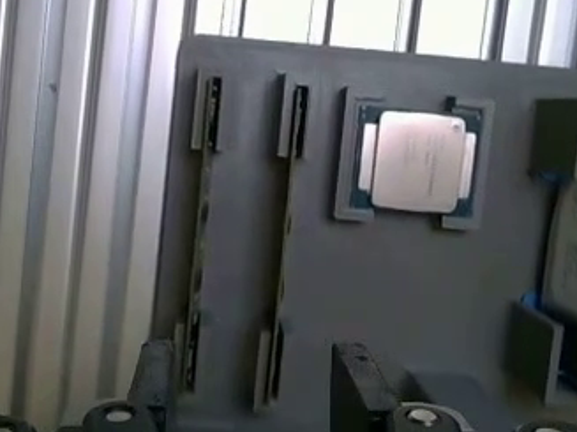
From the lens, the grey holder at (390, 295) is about 32.9 cm away.
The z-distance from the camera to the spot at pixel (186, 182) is 31.2 cm.
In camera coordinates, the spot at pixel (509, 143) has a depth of 32.6 cm.
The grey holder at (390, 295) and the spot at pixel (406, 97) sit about 9.0 cm from each other.
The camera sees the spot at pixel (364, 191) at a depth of 30.8 cm.
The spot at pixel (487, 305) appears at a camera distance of 33.6 cm.
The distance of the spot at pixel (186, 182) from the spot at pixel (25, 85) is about 8.5 cm.
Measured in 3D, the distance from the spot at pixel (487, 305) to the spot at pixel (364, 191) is 8.2 cm.
